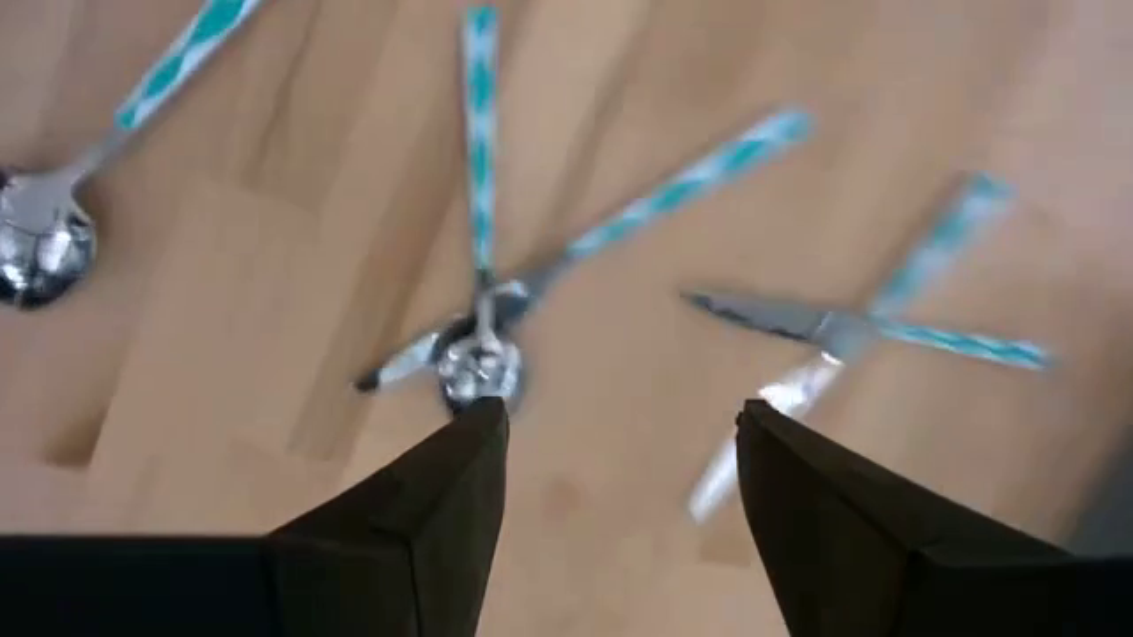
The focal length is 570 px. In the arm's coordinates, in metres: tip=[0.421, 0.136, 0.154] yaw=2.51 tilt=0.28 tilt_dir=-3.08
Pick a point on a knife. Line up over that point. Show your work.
Knife: pixel (762, 315)
Where the gripper would land: (521, 303)
Offset right in the image: about 0.119 m
Offset up in the image: about -0.011 m
Image right, in the arm's axes = (cos(yaw), sin(yaw)) = (cos(2.51), sin(2.51)) = (-0.807, 0.590)
Image up, in the arm's axes = (-sin(yaw), cos(yaw)) = (-0.590, -0.807)
Move = offset right * image right + offset up * image up = 0.119 * (-0.807, 0.590) + (-0.011) * (-0.590, -0.807) = (-0.090, 0.079) m
New position = tip + move = (0.421, 0.136) + (-0.090, 0.079) = (0.331, 0.215) m
Length of the move = sqrt((-0.090)^2 + 0.079^2) = 0.120 m
Already lined up (within 0.02 m)? 0.120 >= 0.02, so no
